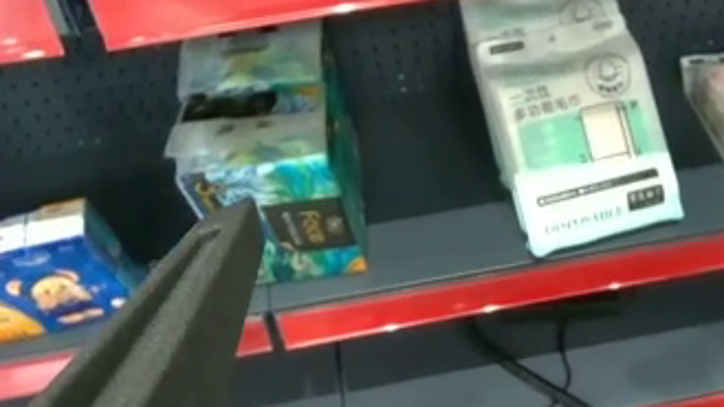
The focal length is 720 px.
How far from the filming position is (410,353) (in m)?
1.100

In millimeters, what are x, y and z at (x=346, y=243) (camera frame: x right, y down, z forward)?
(-13, 40, 728)

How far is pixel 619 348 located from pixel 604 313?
62 mm

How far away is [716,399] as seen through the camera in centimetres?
100.8

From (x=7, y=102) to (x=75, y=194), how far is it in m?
0.123

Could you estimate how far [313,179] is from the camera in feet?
2.133

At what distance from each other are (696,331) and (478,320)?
346 mm

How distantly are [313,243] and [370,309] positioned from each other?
0.095m

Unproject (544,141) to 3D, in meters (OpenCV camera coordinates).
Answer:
(0.191, -0.065, 0.739)

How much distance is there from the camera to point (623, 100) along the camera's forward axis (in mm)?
743

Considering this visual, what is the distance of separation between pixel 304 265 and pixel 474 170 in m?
0.232

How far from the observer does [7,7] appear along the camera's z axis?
1.524ft

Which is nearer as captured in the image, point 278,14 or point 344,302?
point 278,14

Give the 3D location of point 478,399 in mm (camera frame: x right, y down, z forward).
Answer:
(174, 293, 1046)

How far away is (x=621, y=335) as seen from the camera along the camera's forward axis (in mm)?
1065

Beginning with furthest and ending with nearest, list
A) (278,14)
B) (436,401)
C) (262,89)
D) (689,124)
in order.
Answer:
(436,401) > (689,124) > (262,89) > (278,14)

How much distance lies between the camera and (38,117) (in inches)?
36.46

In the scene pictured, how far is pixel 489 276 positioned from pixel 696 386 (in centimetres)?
50.3

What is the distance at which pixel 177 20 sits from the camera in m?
0.467

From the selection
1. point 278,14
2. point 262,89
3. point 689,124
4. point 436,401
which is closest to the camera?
point 278,14

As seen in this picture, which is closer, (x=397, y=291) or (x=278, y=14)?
(x=278, y=14)

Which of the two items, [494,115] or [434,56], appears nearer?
[494,115]

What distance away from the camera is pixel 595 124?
74.0cm
